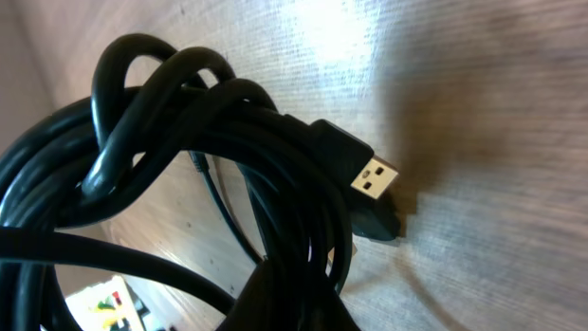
The camera is separated from pixel x=20, y=221 by 68 mm.
The z-distance from the camera to pixel x=302, y=222 is 92 mm.
Relative to the camera, pixel x=152, y=200 is deeper than pixel x=193, y=17 by 191 mm.
Weighing pixel x=433, y=137 against pixel x=196, y=302 for camera distance, the nearer is pixel x=433, y=137.
In camera coordinates, pixel x=523, y=259 has a depth of 94 mm.
